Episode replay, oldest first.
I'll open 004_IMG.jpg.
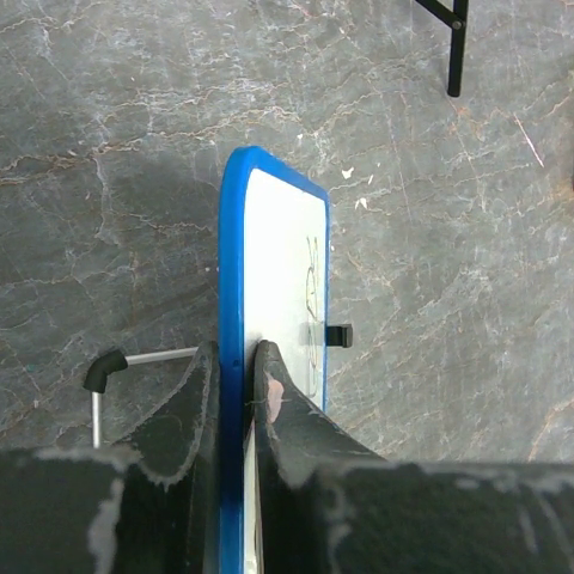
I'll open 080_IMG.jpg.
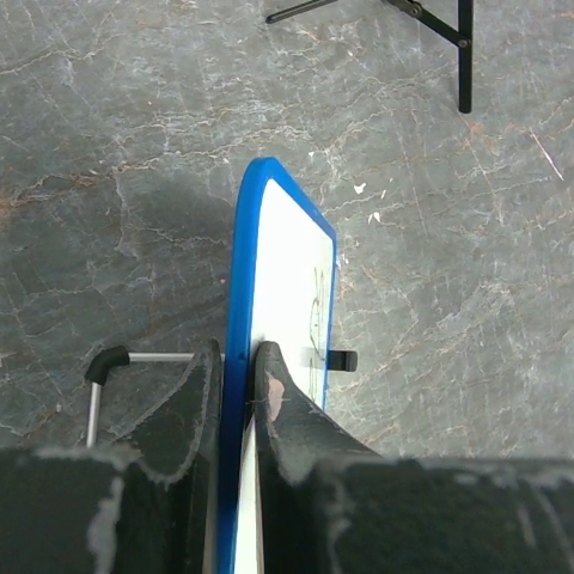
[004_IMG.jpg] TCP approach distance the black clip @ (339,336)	102 mm
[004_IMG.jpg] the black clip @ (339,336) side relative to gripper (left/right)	right
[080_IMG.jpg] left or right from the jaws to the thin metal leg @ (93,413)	left
